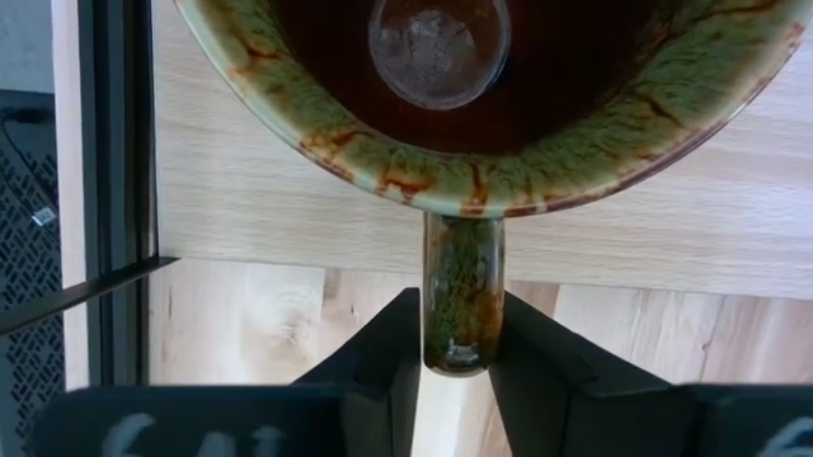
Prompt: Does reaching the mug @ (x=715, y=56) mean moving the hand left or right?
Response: right

